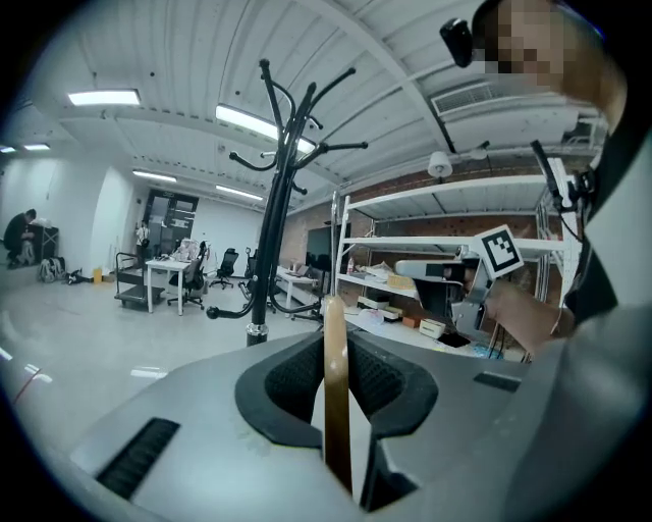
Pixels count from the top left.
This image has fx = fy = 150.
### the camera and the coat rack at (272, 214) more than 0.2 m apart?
Yes

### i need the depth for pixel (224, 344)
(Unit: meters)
1.531

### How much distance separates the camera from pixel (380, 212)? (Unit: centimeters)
185.2

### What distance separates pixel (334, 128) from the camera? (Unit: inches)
66.4

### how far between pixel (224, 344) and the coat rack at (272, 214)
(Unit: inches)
80.0

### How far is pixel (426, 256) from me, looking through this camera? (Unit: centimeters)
162.1

